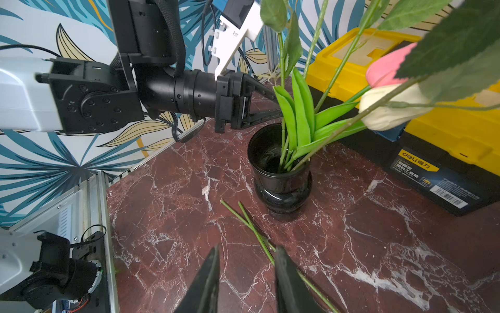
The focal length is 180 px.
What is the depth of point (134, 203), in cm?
48.5
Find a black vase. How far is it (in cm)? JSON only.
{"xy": [283, 190], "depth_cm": 26.3}
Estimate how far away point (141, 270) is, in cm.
37.8
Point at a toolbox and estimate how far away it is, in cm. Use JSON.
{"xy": [440, 151], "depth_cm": 25.9}
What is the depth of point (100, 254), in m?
0.409
